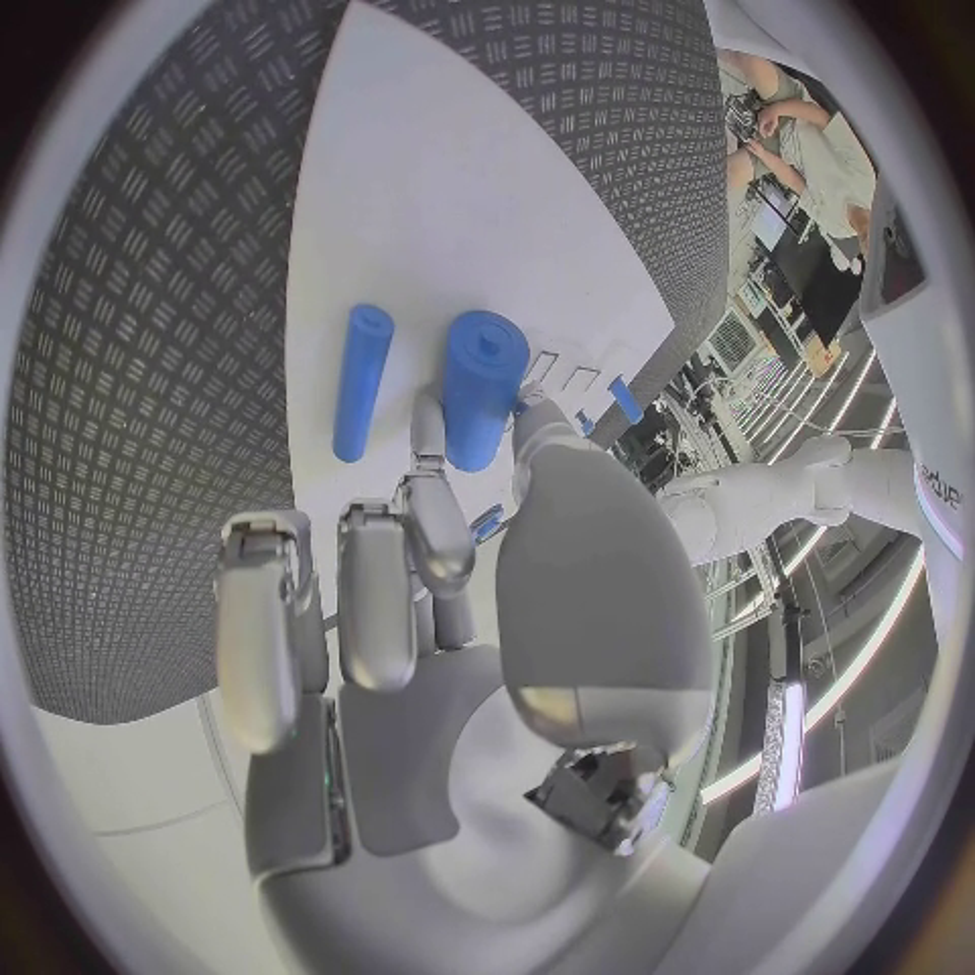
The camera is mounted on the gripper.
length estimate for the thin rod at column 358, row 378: 48mm
